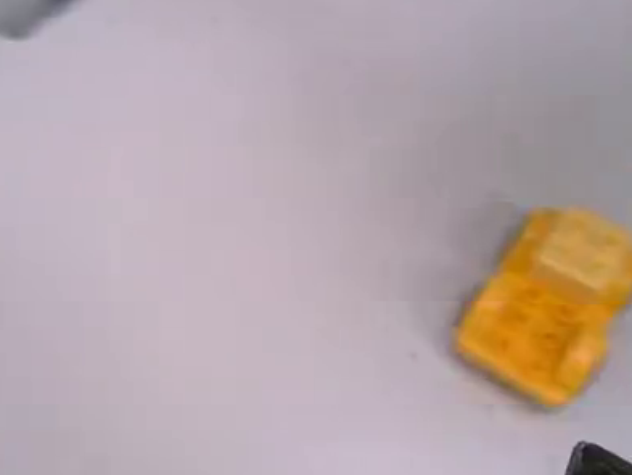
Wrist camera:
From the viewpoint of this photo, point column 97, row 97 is 39.8 cm away.
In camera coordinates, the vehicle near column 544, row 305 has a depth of 29.9 cm.
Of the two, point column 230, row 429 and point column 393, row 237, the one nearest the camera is point column 230, row 429.
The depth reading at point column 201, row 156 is 37.2 cm.
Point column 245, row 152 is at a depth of 37.5 cm.
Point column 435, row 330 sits 31.5 cm from the camera.
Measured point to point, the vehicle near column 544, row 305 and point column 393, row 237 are 8.4 cm apart.
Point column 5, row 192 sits 35.5 cm from the camera.
